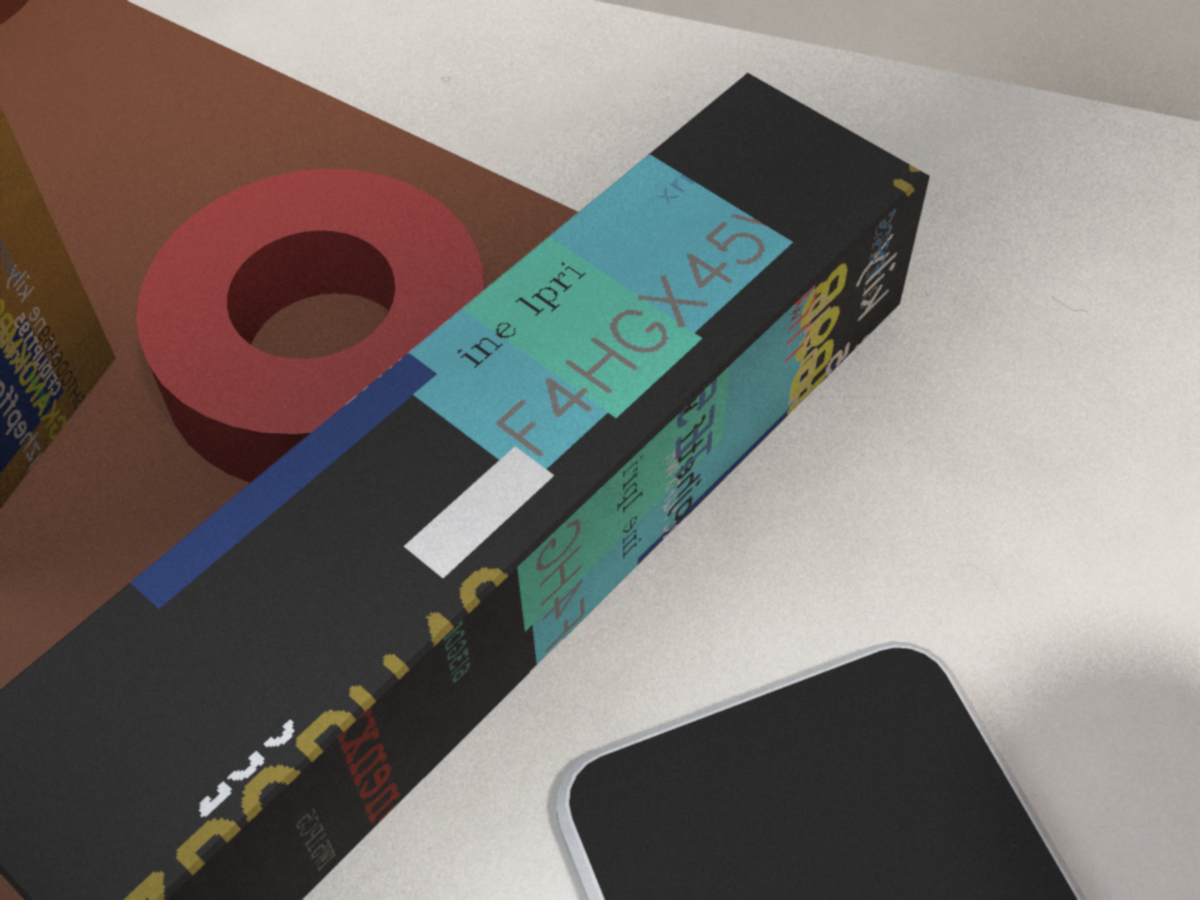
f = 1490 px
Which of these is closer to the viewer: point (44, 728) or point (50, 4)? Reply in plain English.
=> Point (44, 728), I think.
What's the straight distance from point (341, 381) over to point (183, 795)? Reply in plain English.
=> Somewhere around 8.9 centimetres.
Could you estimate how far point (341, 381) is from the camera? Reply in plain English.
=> About 27.2 centimetres.
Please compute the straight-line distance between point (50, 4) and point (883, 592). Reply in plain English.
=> It comes to 24.6 centimetres.
